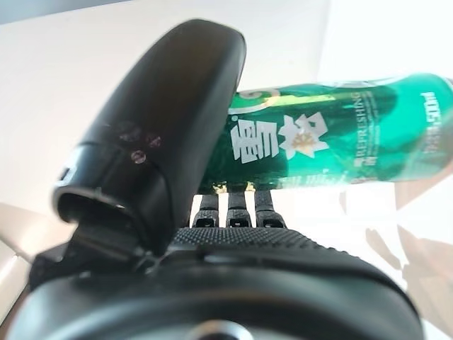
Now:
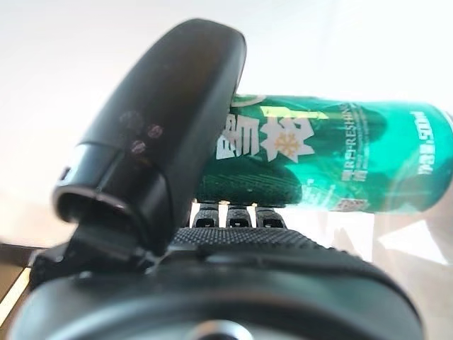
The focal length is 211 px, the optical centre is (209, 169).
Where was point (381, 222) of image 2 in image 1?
[401, 197]
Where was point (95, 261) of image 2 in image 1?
on the gripper
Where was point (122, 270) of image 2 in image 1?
on the gripper
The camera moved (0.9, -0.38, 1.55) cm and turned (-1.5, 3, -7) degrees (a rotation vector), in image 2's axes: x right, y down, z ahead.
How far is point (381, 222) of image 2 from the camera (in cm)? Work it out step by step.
In image 1: (401, 197)
Lens distortion: small
Without the rotation = (401, 197) rotated by (1.5, -3, 7) degrees = (377, 212)
Parallax in y = 212 - 222 = -10 px
Pixels from centre = 212 - 169 = 43 px
Depth = (focal length * move down - pixels from centre * move ahead) / parallax = (211 * (-0.38) - 43 * 1.55) / (-10) = (-80.18 - 66.65) / (-10) = -146.83 / (-10) = 14.7 cm
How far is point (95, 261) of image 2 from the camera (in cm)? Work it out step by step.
In image 1: it moves with the camera, so can't triangulate
Depth by eye ≈ 4.8 cm
